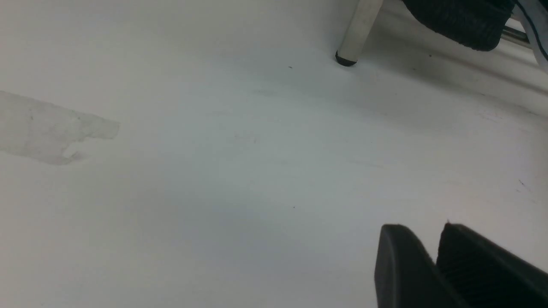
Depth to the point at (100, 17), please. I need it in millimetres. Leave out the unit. 336
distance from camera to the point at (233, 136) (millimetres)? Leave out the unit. 280
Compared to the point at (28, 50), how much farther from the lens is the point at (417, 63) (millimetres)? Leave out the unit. 149
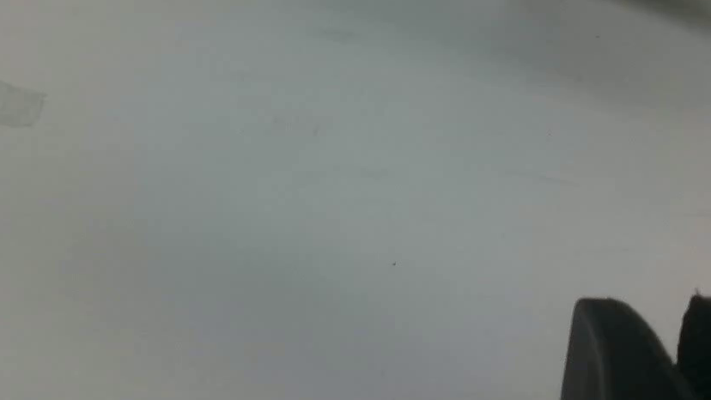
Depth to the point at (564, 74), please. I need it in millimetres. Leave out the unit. 346
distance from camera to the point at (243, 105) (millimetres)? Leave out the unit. 281
